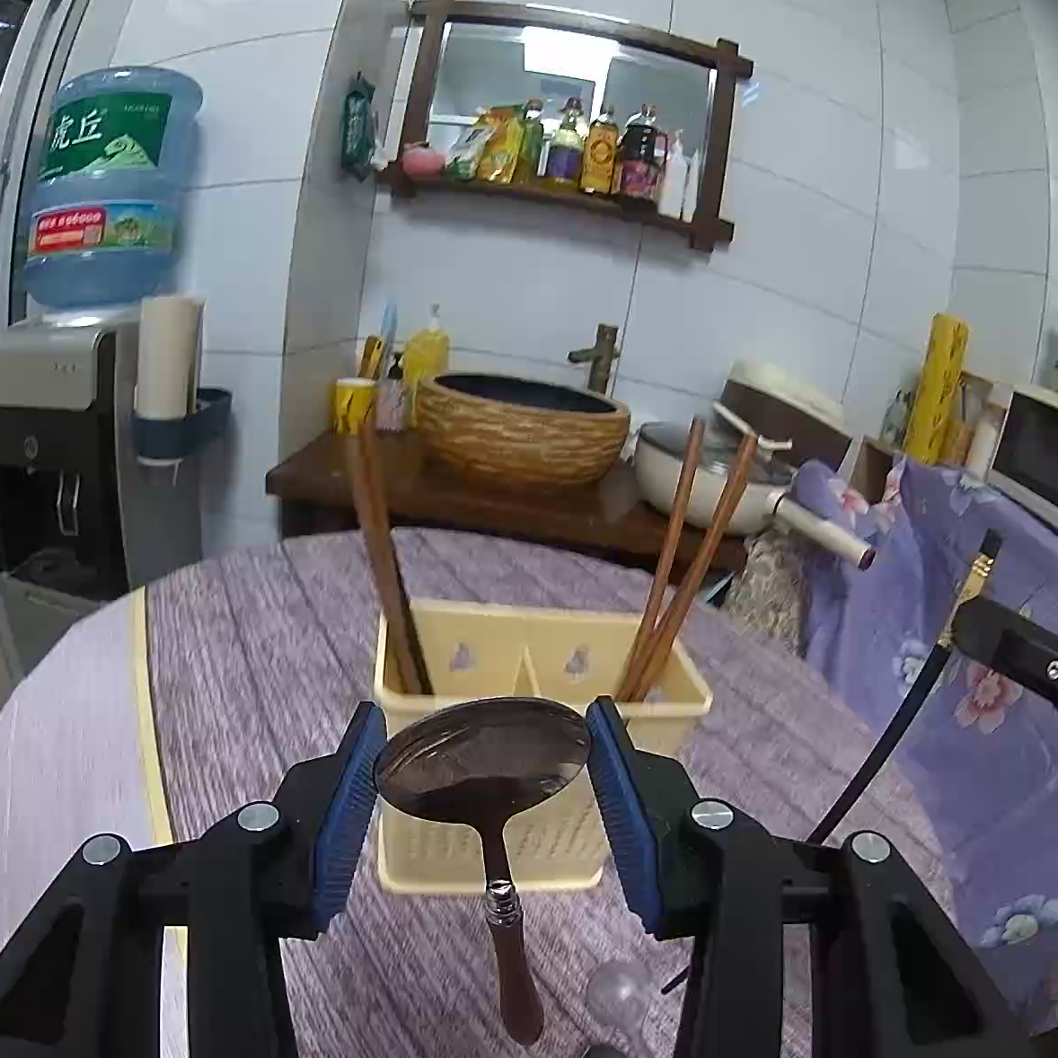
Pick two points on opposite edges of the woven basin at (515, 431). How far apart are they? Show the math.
Physical size ≈ 33.9 cm
Opposite edges: (418, 418), (622, 445)
Size in the image = √((622 - 418)² + (445 - 418)²) = 206 px
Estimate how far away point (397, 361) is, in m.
1.053
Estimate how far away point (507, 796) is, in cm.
10.8
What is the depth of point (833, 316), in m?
1.021
